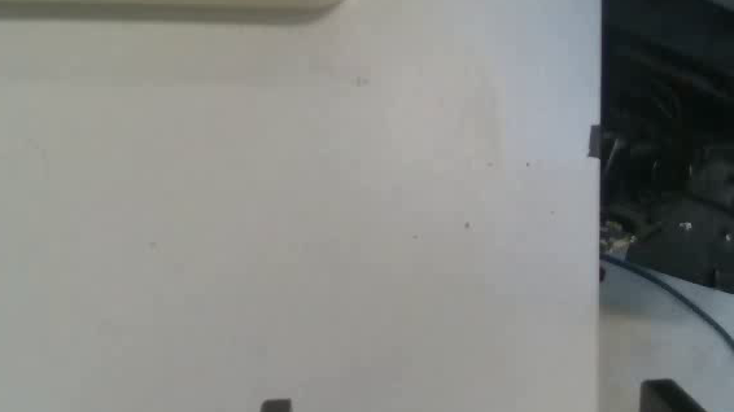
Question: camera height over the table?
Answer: The camera is at 0.311 m.

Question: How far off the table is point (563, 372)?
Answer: Its height is 0.000 m.

